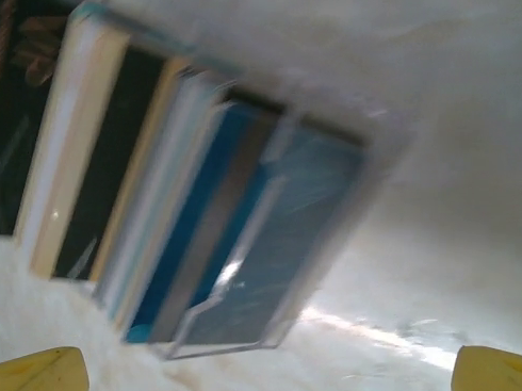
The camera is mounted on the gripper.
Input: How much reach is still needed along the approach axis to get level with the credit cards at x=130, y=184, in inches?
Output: Roughly 2.2 inches.
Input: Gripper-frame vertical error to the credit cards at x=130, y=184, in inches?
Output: 0.8 inches up.
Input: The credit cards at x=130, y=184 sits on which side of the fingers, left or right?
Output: Left.
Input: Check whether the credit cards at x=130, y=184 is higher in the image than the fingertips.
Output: Yes.
